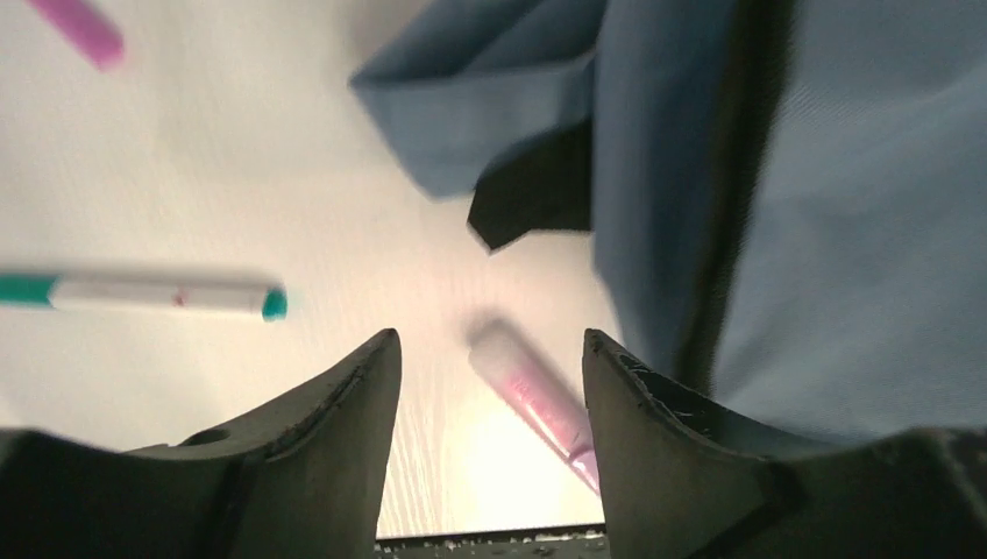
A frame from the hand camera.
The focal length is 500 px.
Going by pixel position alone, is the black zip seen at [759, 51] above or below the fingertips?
Above.
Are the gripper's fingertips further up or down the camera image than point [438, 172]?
Down.
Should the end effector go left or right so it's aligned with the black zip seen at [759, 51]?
Right.
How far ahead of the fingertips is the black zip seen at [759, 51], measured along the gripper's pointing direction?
0.023m.
